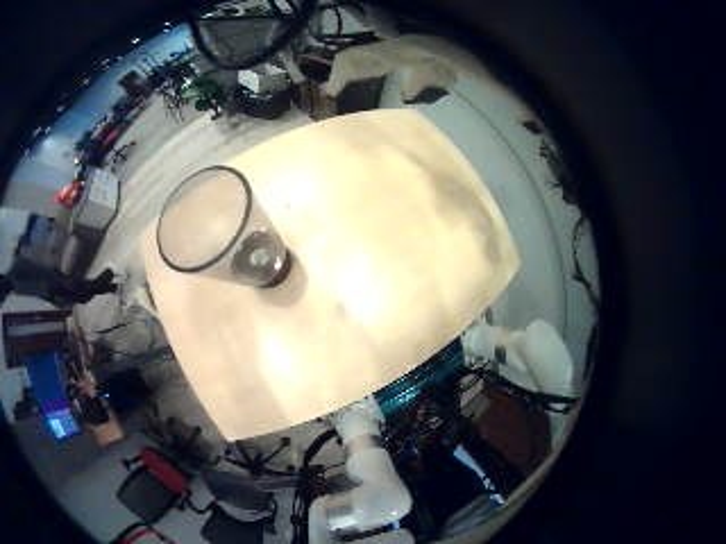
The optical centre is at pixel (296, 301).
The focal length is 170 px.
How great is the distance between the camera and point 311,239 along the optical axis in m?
0.377

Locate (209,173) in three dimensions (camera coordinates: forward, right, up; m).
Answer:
(0.144, -0.094, 0.141)

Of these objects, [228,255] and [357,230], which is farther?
[357,230]

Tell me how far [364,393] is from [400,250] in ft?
1.172

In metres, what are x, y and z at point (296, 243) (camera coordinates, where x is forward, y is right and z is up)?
(0.381, 0.000, 0.135)

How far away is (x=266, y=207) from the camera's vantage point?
0.386 metres

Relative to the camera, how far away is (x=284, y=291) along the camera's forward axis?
385mm

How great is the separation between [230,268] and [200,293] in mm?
302

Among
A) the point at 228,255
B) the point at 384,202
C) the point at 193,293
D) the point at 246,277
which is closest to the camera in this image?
the point at 228,255

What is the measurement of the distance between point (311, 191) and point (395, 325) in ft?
1.257

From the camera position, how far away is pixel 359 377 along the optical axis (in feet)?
1.207

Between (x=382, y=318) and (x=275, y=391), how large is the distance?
0.310 m

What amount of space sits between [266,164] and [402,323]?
54.7 cm

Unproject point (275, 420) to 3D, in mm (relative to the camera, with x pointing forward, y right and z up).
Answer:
(390, -54, -316)

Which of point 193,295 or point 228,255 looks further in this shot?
point 193,295

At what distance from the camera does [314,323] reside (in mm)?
379

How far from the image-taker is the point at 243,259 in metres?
0.170

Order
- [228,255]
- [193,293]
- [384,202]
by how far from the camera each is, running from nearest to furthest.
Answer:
[228,255] < [384,202] < [193,293]

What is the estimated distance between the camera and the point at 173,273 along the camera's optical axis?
41.7cm

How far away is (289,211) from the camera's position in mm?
382

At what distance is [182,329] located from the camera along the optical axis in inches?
16.34

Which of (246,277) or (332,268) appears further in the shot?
(332,268)

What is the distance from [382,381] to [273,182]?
0.577m
